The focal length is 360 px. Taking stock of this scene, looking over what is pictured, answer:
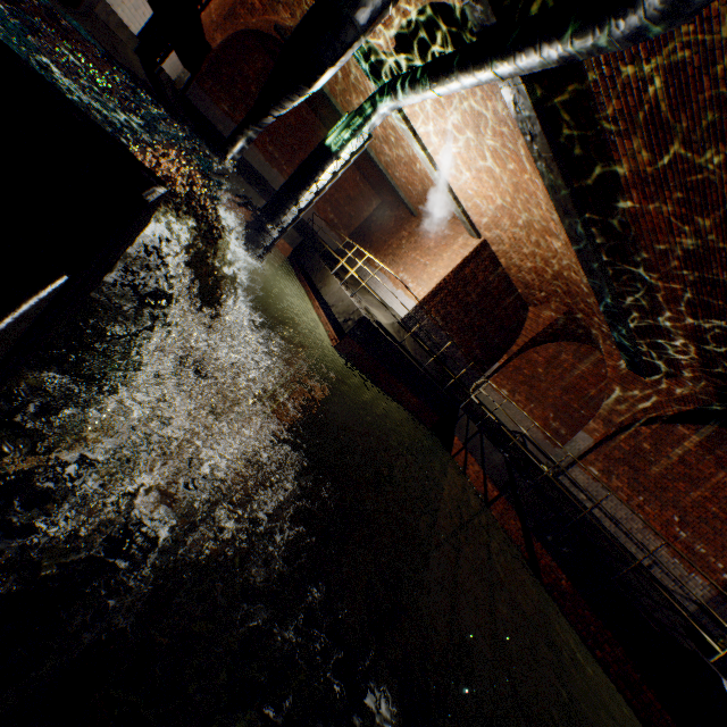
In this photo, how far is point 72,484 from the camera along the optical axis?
579 cm

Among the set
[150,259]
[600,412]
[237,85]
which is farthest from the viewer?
[237,85]

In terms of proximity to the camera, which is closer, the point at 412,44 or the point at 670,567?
the point at 412,44

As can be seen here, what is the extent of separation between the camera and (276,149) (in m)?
17.6

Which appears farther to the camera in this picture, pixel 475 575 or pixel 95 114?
pixel 475 575

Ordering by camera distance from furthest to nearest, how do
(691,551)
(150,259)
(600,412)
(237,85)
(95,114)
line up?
(237,85)
(150,259)
(600,412)
(691,551)
(95,114)

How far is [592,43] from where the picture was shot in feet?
12.8

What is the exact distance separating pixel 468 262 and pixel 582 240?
510 cm

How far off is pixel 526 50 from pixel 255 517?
9.79 meters

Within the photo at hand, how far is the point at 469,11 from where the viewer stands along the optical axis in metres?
5.21

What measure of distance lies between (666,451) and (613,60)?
375 inches

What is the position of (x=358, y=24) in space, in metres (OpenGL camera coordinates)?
(-0.06, 3.87, -4.15)

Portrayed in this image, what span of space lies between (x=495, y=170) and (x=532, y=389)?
785cm

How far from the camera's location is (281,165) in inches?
707

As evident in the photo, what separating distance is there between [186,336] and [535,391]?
1187cm

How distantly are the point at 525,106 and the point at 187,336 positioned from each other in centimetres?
956

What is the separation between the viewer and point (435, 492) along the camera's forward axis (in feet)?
36.4

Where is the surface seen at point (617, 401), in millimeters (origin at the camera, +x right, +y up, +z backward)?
(7585, -1137, -10859)

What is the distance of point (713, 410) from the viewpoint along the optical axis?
9203 millimetres

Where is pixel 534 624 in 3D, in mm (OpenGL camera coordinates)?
(3658, -5578, -7777)

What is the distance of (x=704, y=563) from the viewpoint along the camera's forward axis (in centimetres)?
821

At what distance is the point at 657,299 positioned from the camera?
7.48m

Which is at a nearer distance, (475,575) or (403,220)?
(475,575)
